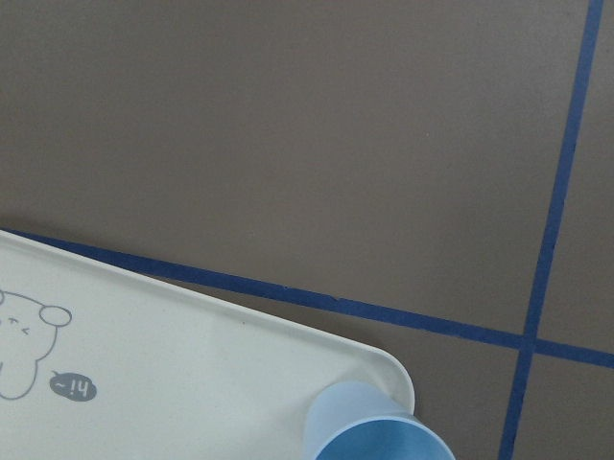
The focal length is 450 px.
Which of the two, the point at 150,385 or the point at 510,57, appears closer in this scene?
the point at 150,385

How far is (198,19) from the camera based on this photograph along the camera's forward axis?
0.281 metres

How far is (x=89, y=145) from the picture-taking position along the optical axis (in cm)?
27.4

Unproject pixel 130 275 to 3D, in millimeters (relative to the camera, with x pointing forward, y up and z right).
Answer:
(264, -25, -104)

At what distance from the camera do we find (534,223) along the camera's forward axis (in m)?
0.297

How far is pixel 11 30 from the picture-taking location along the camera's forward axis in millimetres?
271

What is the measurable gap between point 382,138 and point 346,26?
76mm

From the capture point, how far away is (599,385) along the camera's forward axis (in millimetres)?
300

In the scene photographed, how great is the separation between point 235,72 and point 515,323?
9.65 inches

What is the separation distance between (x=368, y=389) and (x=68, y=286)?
0.193 m

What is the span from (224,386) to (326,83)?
20.2 cm

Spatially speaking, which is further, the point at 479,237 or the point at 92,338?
the point at 479,237

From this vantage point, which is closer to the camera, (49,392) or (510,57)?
(49,392)

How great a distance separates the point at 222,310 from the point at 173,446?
8.9cm

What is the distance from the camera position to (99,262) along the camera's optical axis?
272 mm

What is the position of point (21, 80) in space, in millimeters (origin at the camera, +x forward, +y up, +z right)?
(271, 93, -175)

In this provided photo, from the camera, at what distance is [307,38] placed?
286mm

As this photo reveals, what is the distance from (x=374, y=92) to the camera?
0.289 meters

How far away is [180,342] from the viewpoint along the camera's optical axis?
276 millimetres

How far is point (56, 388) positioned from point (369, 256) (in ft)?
0.686

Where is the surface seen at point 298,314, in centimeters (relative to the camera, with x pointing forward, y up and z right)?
(28.4, -5.2, -0.6)
